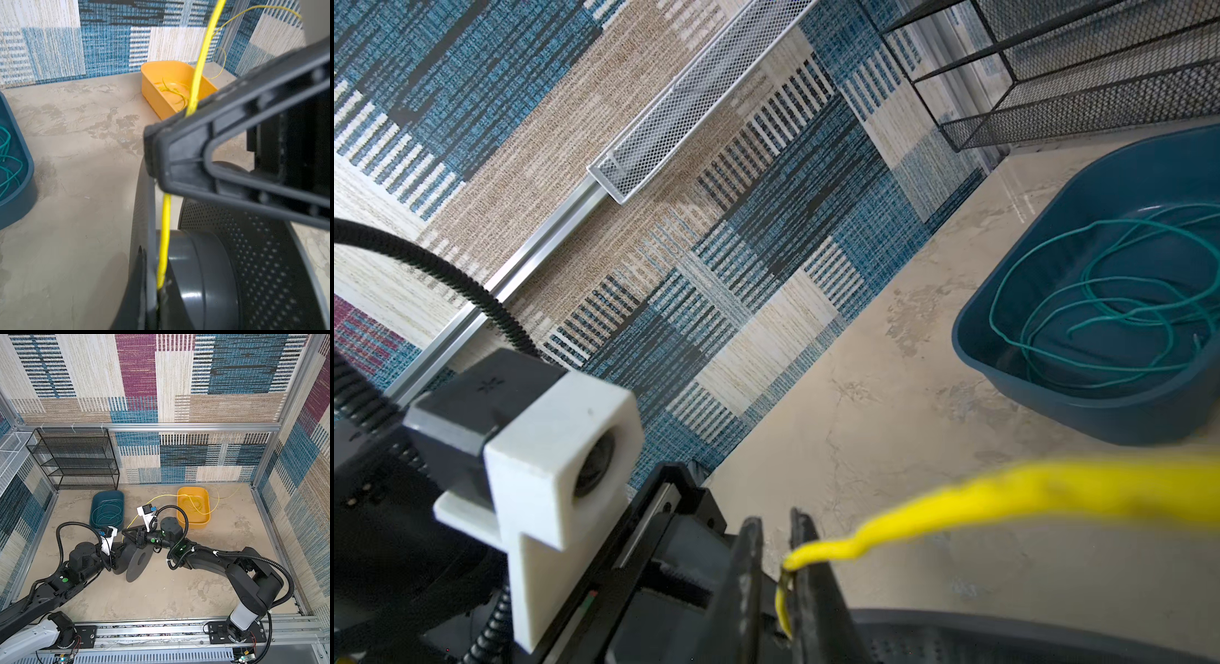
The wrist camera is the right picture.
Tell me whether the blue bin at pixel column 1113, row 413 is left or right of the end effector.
right

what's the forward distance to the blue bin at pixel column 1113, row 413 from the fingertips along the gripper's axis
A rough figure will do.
11 cm

